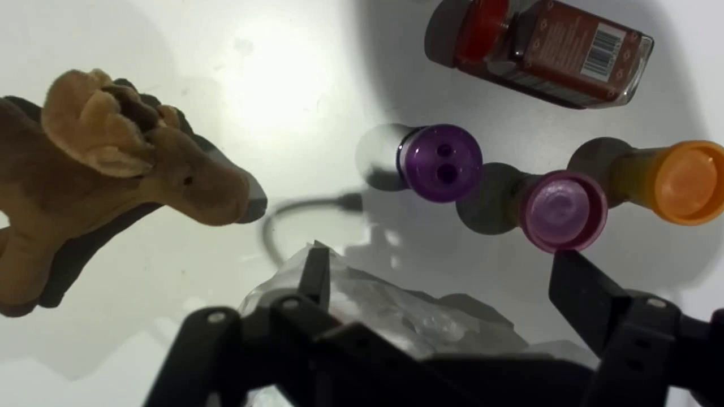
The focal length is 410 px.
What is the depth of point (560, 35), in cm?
24.1
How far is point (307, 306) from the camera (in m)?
0.11
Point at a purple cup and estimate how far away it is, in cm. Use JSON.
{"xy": [444, 161], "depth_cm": 23.7}
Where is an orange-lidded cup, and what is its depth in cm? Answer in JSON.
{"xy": [687, 183], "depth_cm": 25.0}
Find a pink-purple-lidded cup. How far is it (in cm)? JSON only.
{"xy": [560, 211], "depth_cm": 25.6}
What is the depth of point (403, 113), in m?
0.29
